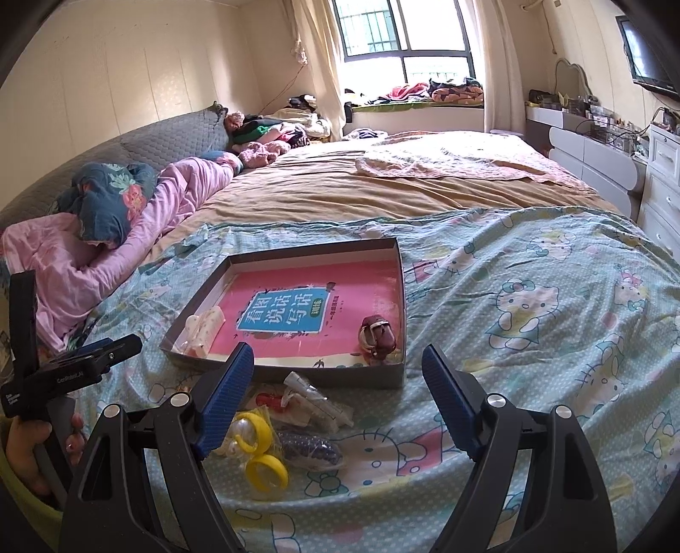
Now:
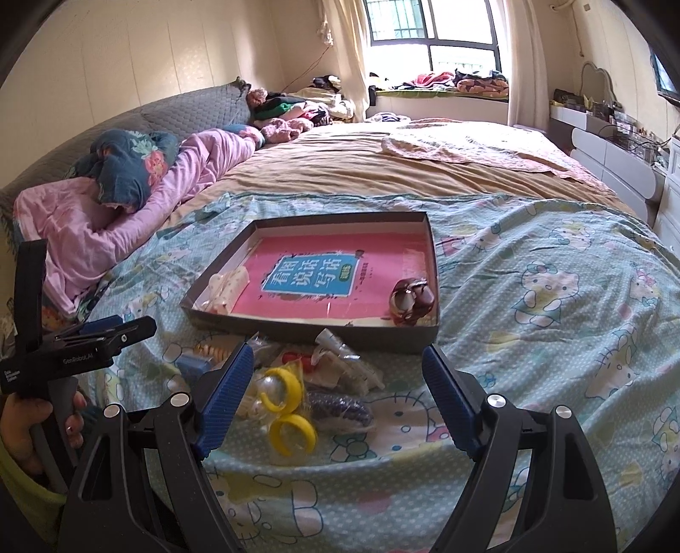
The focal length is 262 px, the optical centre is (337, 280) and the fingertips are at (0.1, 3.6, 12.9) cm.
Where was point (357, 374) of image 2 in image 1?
[325, 414]
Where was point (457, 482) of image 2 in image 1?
[429, 513]
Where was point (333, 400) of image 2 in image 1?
[302, 441]
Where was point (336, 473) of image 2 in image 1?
[309, 508]
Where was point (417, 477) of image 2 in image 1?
[388, 509]
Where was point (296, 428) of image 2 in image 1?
[269, 468]
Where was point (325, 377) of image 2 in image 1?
[296, 416]
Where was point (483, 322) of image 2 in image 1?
[455, 351]
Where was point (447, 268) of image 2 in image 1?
[418, 296]
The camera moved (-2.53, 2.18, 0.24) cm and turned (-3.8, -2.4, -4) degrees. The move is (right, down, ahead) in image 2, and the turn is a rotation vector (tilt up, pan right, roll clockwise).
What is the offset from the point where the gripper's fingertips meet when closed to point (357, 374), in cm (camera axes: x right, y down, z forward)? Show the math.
In image 1: (325, 414)
Lens distortion: too large to triangulate
Depth by eye ≈ 20.8 cm
Right of the camera ≈ 1.6 cm
Down from the camera ≈ 7.8 cm
Offset = (right, down, depth) - fingertips = (1.6, 7.8, 20.8) - (0.1, 3.6, 12.9) = (1.5, 4.2, 7.9) cm
Is that point where the fingertips would close? no
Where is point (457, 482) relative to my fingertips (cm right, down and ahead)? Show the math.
In image 1: (429, 513)
Lens distortion: too large to triangulate
Depth by eye ≈ 12.8 cm
Right of the camera ≈ 8.5 cm
Down from the camera ≈ 14.3 cm
Offset = (right, down, depth) - fingertips = (8.5, 14.3, 12.8) - (0.1, 3.6, 12.9) = (8.4, 10.7, -0.1) cm
Is that point where the fingertips would close? no
